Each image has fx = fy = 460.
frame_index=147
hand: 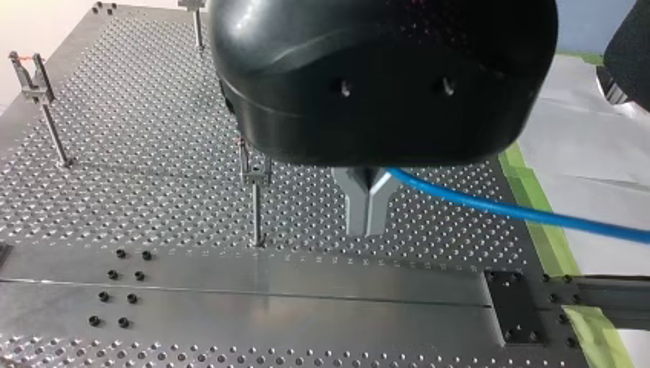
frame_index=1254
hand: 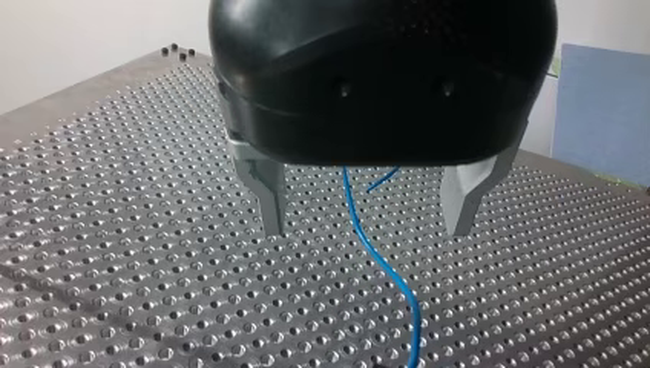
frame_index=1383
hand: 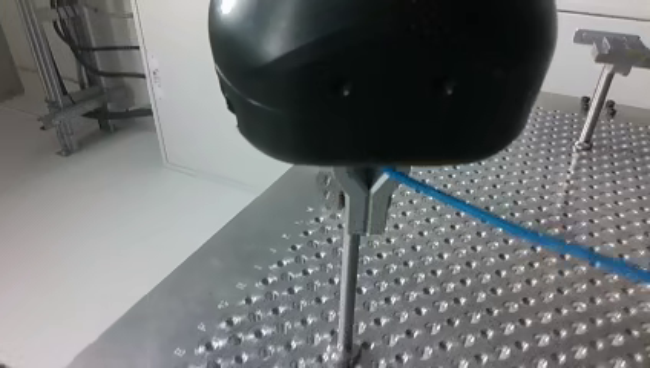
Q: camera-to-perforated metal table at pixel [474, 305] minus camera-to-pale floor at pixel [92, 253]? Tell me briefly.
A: Around -107.6 cm, I think.
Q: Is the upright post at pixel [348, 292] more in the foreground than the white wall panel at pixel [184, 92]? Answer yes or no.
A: yes
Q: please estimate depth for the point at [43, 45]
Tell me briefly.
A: The depth is 165.9 cm.
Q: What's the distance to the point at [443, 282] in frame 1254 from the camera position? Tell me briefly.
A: 41.8 cm from the camera.
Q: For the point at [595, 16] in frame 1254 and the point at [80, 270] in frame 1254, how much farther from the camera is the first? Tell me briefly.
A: 69.1 cm behind.
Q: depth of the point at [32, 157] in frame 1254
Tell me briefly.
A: That's 43.5 cm.
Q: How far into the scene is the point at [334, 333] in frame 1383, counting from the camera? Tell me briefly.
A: Around 27.7 cm.
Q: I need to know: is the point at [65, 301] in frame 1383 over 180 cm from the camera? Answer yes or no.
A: no
